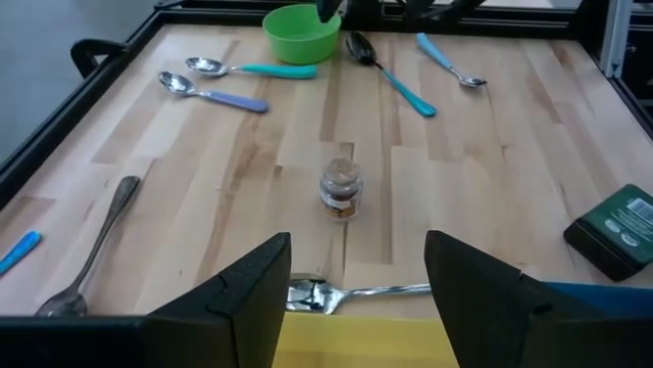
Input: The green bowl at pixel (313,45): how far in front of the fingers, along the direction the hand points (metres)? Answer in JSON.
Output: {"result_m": 0.420}
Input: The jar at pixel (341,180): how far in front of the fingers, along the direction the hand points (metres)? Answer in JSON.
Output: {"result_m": 0.179}
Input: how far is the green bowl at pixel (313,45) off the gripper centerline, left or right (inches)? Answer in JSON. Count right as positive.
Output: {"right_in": -1.4}
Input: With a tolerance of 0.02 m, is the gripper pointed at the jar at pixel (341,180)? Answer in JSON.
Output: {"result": false}
